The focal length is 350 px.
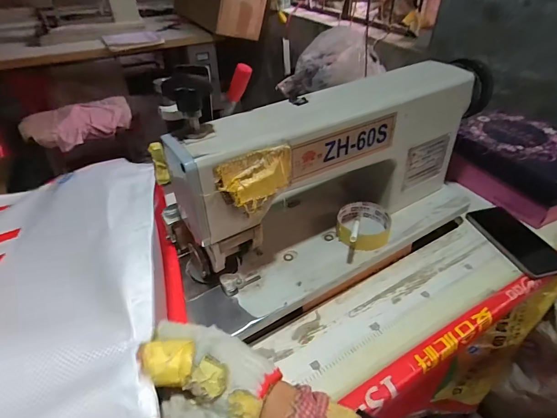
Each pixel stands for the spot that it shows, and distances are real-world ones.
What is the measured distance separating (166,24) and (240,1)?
0.433m

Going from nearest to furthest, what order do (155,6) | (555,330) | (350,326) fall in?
(350,326), (555,330), (155,6)

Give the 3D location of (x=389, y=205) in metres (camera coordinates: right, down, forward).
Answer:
(0.181, -0.006, 0.571)

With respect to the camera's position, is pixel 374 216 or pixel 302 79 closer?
pixel 374 216

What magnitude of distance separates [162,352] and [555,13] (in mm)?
1270

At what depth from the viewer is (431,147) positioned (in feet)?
1.818

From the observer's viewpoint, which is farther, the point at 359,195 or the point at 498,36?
the point at 498,36

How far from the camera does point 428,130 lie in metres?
0.523

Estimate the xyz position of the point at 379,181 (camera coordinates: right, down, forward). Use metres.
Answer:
(0.162, -0.044, 0.560)

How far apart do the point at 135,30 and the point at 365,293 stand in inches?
73.56

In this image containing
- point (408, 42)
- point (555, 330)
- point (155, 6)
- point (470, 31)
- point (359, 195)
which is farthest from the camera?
point (155, 6)

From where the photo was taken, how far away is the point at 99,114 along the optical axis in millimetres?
1554

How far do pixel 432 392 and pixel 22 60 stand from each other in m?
1.939

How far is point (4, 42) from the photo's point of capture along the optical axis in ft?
5.308

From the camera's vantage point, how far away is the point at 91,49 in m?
1.643

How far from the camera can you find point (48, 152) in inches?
55.99

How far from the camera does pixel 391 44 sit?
1429mm

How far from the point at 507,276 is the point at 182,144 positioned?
0.514 m

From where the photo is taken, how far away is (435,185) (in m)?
0.617

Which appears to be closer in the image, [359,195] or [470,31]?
[359,195]

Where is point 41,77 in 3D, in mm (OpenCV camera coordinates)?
(-1122, -623, 1654)

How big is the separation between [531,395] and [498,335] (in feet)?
0.824

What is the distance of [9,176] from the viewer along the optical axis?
5.183 ft
